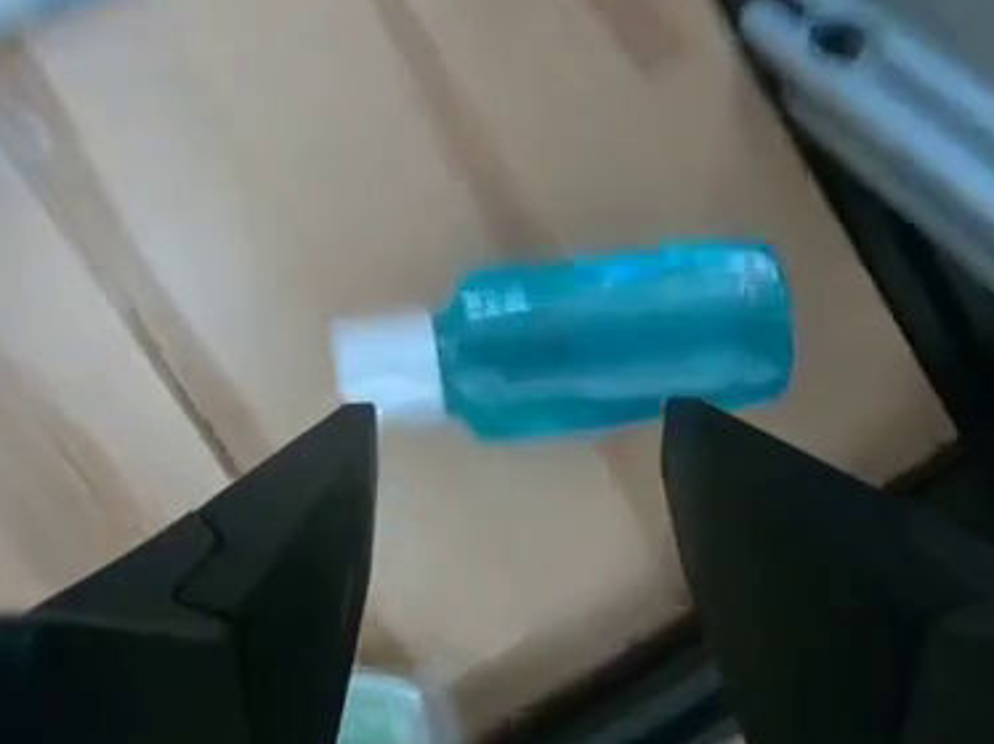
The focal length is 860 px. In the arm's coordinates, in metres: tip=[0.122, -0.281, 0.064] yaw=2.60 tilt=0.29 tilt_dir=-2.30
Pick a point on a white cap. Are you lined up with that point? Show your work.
White cap: at (384, 344)
Where the gripper would land: (489, 366)
Offset right in the image ≈ -0.020 m
Offset up in the image ≈ 0.003 m
Image right, in the arm's axes = (cos(yaw), sin(yaw)) = (cos(2.60), sin(2.60)) = (-0.857, 0.516)
Image up, in the arm's axes = (-sin(yaw), cos(yaw)) = (-0.516, -0.857)
Move = offset right × image right + offset up × image up = -0.020 × (-0.857, 0.516) + 0.003 × (-0.516, -0.857) = (0.016, -0.013) m
Target = tip + move = (0.122, -0.281) + (0.016, -0.013) = (0.138, -0.294) m
Distance to move = √(0.016² + (-0.013)²) = 0.021 m
Lined up (within 0.02 m)? 0.021 ≥ 0.02, so no
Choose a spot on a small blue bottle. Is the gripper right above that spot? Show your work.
Small blue bottle: at (562, 346)
Where the gripper would land: (489, 366)
Offset right in the image ≈ 0.014 m
Offset up in the image ≈ 0.004 m
Image right, in the arm's axes = (cos(yaw), sin(yaw)) = (cos(2.60), sin(2.60)) = (-0.857, 0.516)
Image up, in the arm's axes = (-sin(yaw), cos(yaw)) = (-0.516, -0.857)
Move = offset right × image right + offset up × image up = 0.014 × (-0.857, 0.516) + 0.004 × (-0.516, -0.857) = (-0.014, 0.004) m
Target = tip + move = (0.122, -0.281) + (-0.014, 0.004) = (0.108, -0.277) m
Distance to move = √((-0.014)² + 0.004²) = 0.015 m
Lined up (within 0.02 m)? 0.015 < 0.02, so yes
